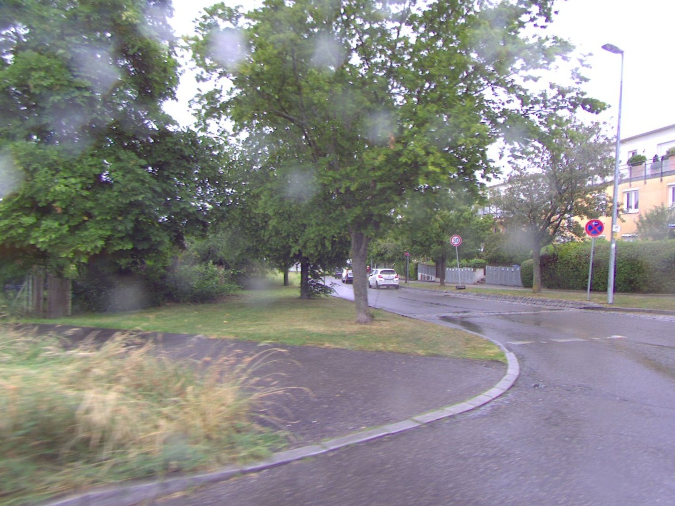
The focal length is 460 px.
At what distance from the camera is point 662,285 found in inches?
799

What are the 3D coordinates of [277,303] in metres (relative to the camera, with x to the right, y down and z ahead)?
(-2.21, 1.77, 16.60)

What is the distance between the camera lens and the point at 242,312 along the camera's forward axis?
1361 cm

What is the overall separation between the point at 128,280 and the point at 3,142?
532 centimetres

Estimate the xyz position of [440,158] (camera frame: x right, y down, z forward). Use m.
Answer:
(1.76, -1.56, 8.13)

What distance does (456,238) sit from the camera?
26.3 meters

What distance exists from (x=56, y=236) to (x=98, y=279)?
3452 millimetres

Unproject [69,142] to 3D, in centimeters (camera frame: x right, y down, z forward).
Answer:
(-730, -290, 1219)

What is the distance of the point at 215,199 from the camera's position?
15676mm

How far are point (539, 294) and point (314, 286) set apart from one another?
8.86 m

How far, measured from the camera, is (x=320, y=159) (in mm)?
9384

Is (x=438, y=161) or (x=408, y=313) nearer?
(x=438, y=161)

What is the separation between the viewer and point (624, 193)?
31.3 m

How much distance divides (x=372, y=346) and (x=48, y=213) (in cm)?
929

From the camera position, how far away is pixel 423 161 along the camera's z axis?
746cm

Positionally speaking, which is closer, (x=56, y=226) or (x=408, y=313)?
(x=56, y=226)

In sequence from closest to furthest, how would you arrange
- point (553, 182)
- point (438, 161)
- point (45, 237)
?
1. point (438, 161)
2. point (45, 237)
3. point (553, 182)

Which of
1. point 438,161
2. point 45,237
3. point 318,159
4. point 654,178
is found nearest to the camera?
point 438,161

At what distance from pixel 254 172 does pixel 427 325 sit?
8983mm

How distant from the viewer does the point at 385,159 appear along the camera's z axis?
859 cm

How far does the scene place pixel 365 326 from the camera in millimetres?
10012

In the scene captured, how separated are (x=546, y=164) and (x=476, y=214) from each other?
1134 centimetres
